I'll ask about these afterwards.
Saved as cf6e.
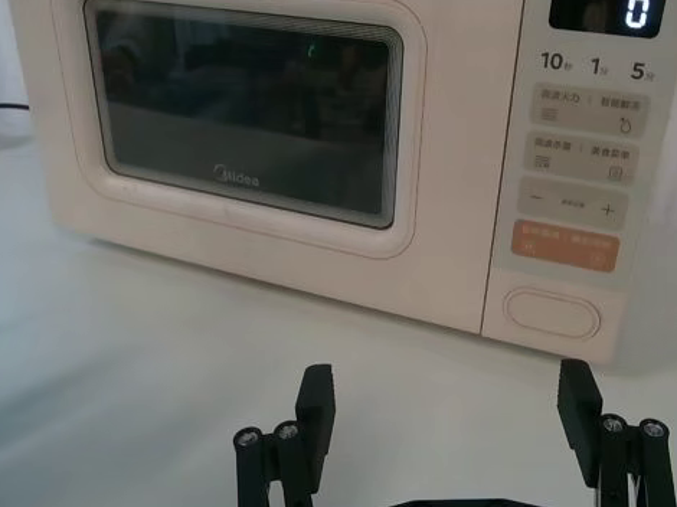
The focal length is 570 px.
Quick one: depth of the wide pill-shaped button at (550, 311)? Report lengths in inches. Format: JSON {"value_in": 13.4}
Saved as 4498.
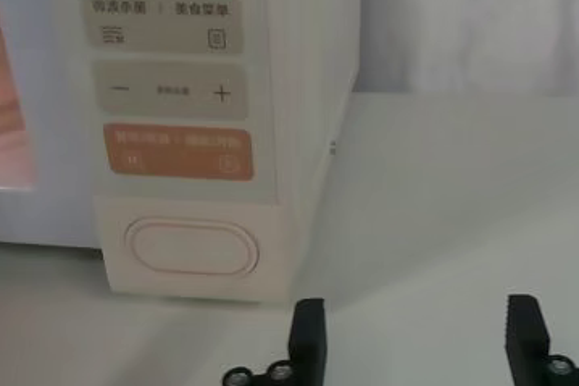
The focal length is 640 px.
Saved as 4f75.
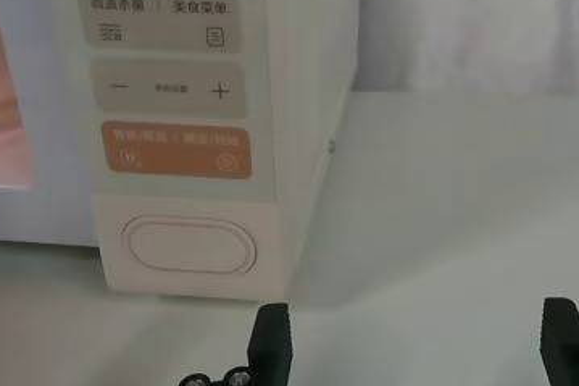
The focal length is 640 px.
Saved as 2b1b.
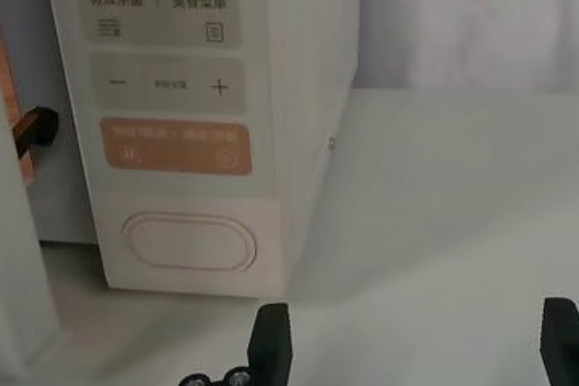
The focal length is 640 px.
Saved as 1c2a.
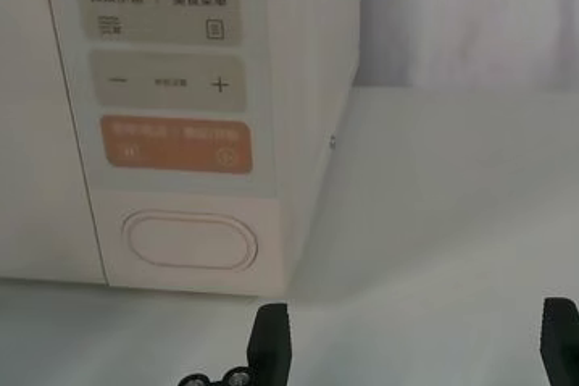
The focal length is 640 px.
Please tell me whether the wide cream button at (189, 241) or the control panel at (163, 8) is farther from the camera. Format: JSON {"value": "wide cream button"}
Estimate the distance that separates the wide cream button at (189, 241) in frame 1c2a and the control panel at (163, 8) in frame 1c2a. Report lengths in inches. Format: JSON {"value_in": 4.0}
